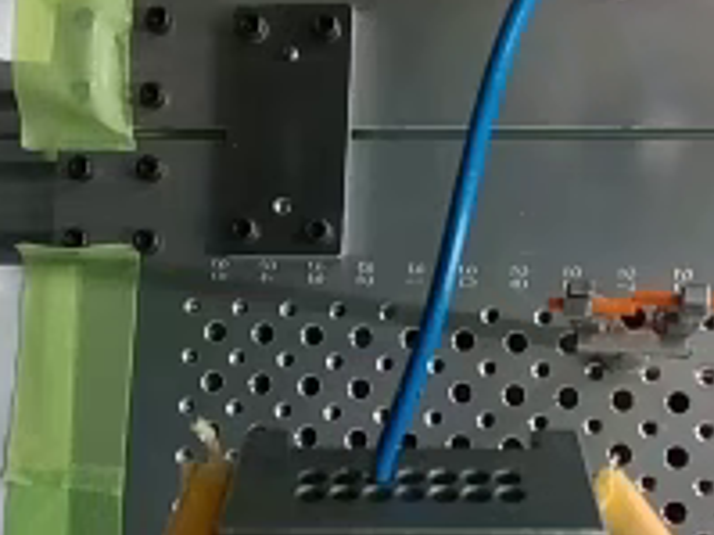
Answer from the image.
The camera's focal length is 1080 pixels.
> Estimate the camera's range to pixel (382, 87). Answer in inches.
16.9 inches
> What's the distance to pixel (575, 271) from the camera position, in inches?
15.9 inches
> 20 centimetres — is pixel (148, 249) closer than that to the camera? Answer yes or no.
no
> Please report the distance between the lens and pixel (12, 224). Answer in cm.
46.6 centimetres
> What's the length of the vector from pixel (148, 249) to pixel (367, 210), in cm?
9.0 centimetres
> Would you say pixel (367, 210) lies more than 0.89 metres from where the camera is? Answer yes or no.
no
